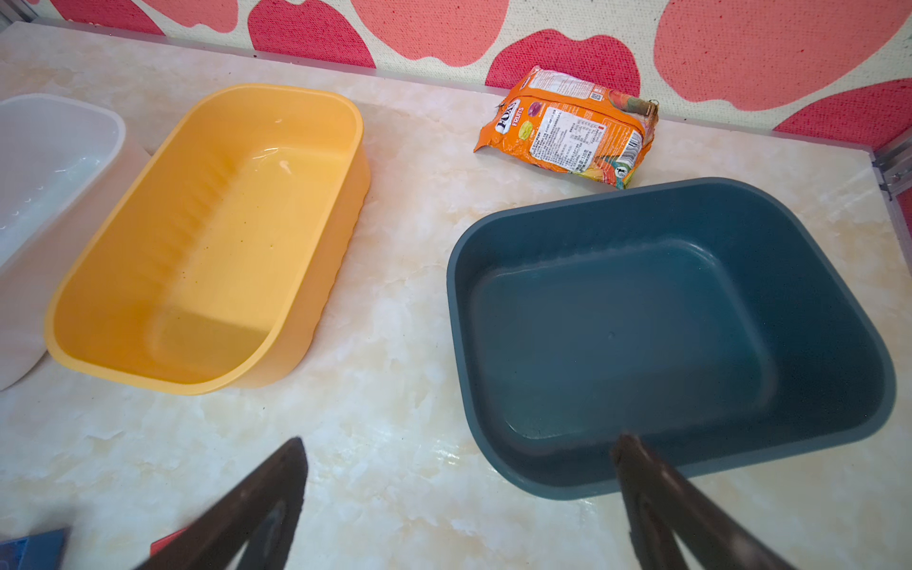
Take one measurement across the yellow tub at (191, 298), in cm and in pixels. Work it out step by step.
Actual span ≈ 25.0 cm
Edge pixels: (155, 389), (270, 85)
Span in the image = √((270 - 155)² + (389 - 85)²) = 325 px
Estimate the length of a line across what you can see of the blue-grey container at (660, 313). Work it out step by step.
Actual span ≈ 16.9 cm
Edge pixels: (642, 188), (694, 475)
Span in the image = √((694 - 642)² + (475 - 188)²) = 292 px
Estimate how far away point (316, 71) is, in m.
0.403
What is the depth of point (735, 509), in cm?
20.8
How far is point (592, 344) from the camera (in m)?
0.249
